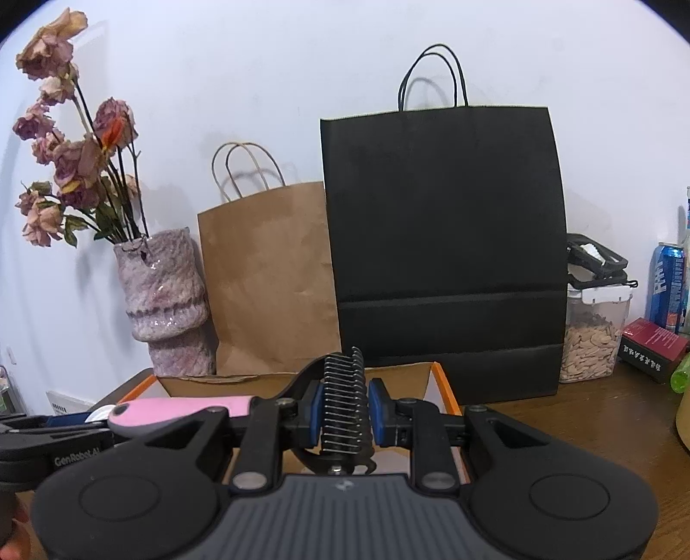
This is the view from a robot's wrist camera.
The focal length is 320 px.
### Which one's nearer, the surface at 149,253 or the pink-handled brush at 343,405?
pink-handled brush at 343,405

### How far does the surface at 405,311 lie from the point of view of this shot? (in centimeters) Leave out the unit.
33.1

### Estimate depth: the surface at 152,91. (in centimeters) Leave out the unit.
40.6

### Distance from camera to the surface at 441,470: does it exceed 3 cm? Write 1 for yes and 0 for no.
1

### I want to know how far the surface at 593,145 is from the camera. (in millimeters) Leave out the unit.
319

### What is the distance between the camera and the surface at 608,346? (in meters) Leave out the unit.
0.303

